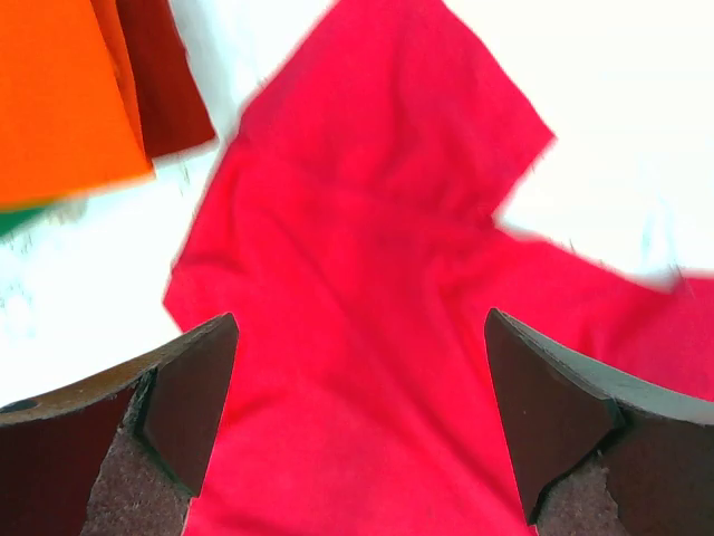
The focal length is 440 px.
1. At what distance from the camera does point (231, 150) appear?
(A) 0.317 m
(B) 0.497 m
A
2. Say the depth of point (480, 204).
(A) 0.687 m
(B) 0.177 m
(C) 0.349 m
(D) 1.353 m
C
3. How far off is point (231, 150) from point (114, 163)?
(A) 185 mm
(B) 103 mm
B
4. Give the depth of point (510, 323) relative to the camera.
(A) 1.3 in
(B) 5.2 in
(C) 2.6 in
B
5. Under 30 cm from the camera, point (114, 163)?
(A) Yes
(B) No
A
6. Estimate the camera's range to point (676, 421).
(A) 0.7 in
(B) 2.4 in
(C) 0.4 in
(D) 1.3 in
B
